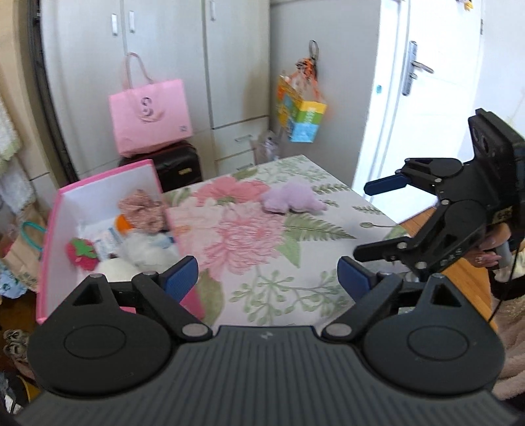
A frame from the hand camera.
By my estimate, the pink paper bag is 84.5 cm from the camera.
The z-distance from the camera to the lilac plush toy is 46.3 cm.
The camera's distance to the flowered bedspread comes out to 37.4 cm.
Lengthwise, the lilac plush toy comes in at around 10.4 cm.
